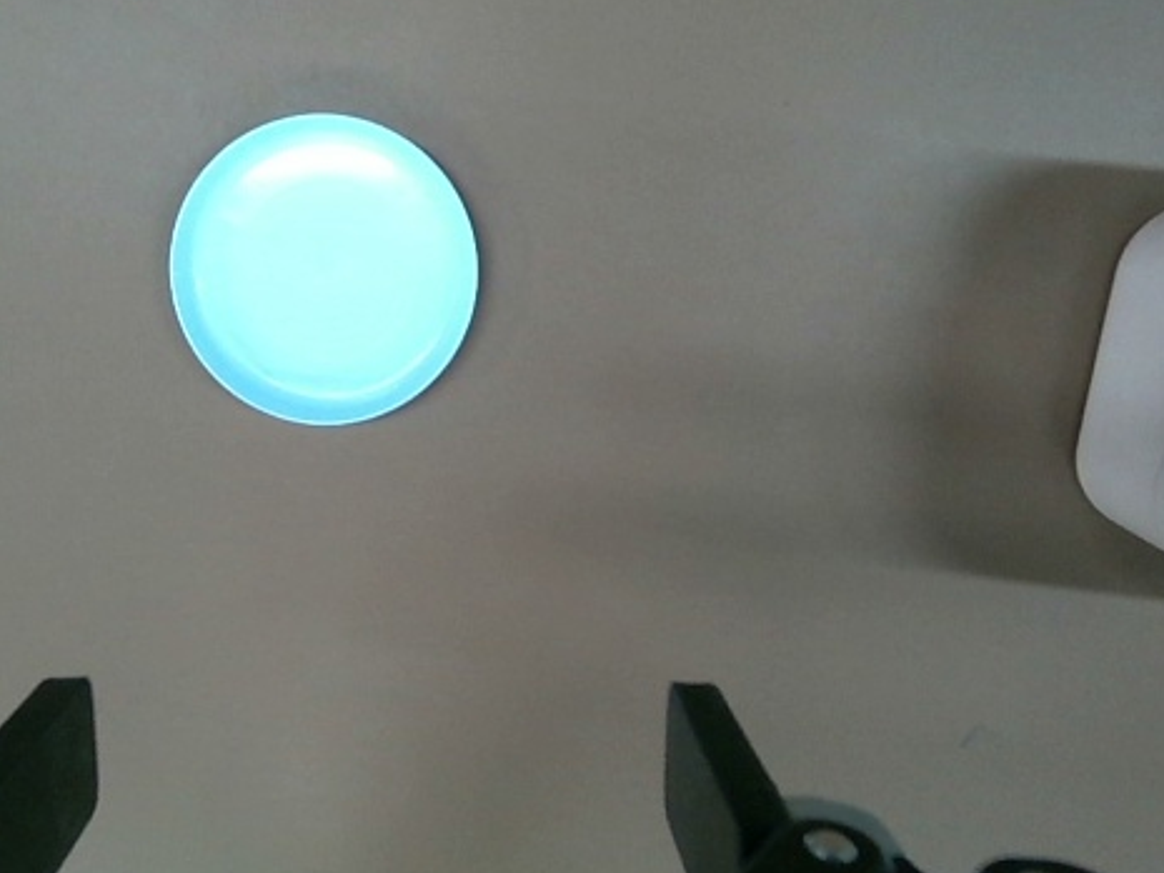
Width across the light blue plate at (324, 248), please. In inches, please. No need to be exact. 7
